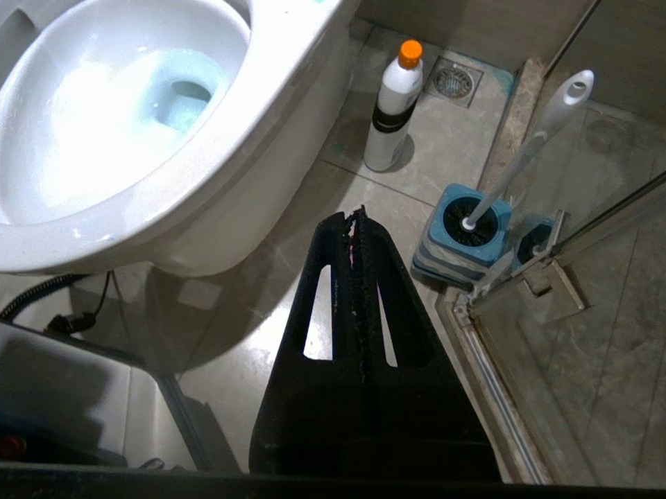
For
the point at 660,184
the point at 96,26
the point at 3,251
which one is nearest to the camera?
the point at 660,184

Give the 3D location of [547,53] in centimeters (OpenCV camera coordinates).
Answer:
(41.6, -38.2, 89.8)

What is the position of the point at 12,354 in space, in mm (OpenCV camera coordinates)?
(-365, 120, 488)

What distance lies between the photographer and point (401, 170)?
876mm

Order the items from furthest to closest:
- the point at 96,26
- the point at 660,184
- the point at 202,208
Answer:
1. the point at 96,26
2. the point at 202,208
3. the point at 660,184

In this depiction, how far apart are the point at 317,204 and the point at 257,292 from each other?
0.200 meters

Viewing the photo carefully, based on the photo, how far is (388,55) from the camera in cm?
98.1

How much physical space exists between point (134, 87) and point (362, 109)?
0.464m

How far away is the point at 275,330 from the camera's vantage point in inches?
29.83

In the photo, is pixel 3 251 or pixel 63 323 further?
pixel 63 323

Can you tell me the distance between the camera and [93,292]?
30.54 inches

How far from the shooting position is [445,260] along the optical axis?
67.3 cm

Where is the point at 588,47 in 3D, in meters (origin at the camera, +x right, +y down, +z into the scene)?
(0.448, -0.356, 0.812)

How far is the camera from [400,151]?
2.724 feet

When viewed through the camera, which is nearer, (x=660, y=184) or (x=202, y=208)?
(x=660, y=184)

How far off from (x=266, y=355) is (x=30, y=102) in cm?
48.9

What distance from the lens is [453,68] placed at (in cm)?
97.2

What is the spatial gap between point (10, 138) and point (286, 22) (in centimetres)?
34.0

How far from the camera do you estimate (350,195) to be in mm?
854

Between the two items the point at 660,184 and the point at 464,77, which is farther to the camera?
the point at 464,77

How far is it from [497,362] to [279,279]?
0.380 m

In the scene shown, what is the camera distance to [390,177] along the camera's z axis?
0.870 m
